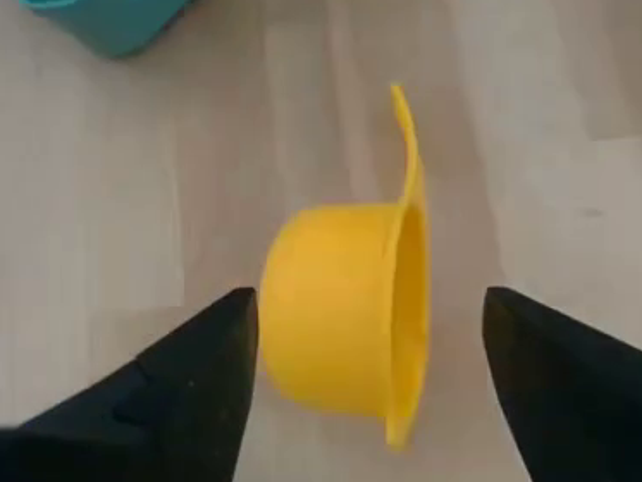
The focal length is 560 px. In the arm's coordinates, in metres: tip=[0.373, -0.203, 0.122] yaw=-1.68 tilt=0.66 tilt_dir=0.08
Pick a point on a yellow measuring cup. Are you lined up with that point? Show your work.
Yellow measuring cup: pixel (326, 321)
Spot straight below the gripper: (382, 346)
Offset right in the image ~ -0.016 m
Offset up in the image ~ 0.007 m
Image right, in the arm's axes = (cos(yaw), sin(yaw)) = (cos(-1.68), sin(-1.68)) = (-0.109, -0.994)
Image up, in the arm's axes = (-sin(yaw), cos(yaw)) = (0.994, -0.109)
Move = offset right * image right + offset up * image up = -0.016 * (-0.109, -0.994) + 0.007 * (0.994, -0.109) = (0.009, 0.015) m
Target = tip + move = (0.373, -0.203) + (0.009, 0.015) = (0.382, -0.188) m
Distance to move = sqrt(0.009**2 + 0.015**2) = 0.017 m
Lined up (within 0.02 m)? 0.017 < 0.02, so yes
